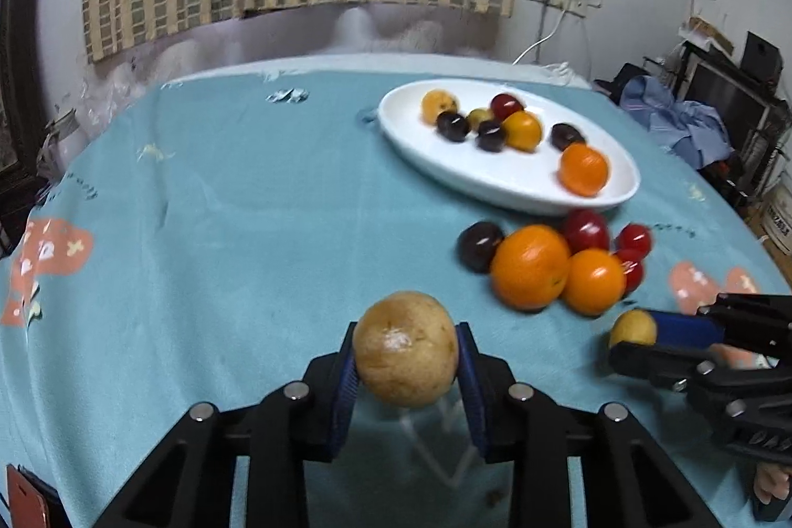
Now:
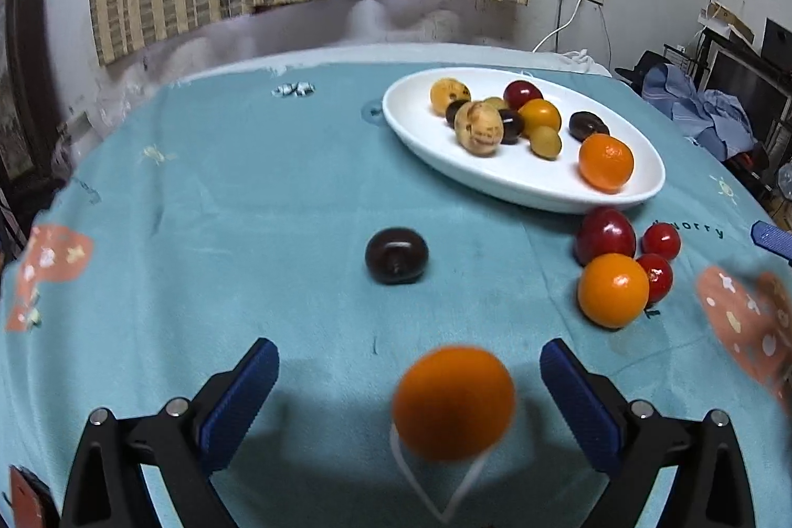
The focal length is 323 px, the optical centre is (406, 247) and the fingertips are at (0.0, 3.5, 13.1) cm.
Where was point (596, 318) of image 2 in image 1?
[577, 306]
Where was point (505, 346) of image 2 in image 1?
[498, 329]
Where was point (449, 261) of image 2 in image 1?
[444, 256]
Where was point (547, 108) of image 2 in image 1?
[530, 119]
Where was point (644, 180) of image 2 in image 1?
[619, 186]
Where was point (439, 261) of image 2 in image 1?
[435, 255]
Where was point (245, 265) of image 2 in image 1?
[253, 259]
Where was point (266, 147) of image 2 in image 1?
[265, 148]
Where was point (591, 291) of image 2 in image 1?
[571, 282]
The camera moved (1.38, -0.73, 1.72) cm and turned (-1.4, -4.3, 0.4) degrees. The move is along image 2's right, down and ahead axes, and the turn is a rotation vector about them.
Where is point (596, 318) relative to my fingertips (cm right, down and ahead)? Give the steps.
Same point in image 1: (577, 306)
Lens distortion: too large to triangulate
Depth ≈ 13.8 cm
Right of the camera ≈ 9.4 cm
Down from the camera ≈ 3.5 cm
Offset = (right, down, depth) - fingertips = (9.4, 3.5, 13.8) - (0.0, 3.5, 13.1) = (9.4, 0.0, 0.7) cm
Between the fingers? no
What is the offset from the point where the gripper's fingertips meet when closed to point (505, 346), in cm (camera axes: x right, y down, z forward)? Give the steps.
Same point in image 1: (498, 329)
Lens distortion: too large to triangulate
Depth ≈ 14.0 cm
Right of the camera ≈ 4.6 cm
Down from the camera ≈ 4.6 cm
Offset = (right, down, depth) - fingertips = (4.6, 4.6, 14.0) - (0.0, 3.5, 13.1) = (4.6, 1.1, 0.9) cm
Between the fingers? maybe
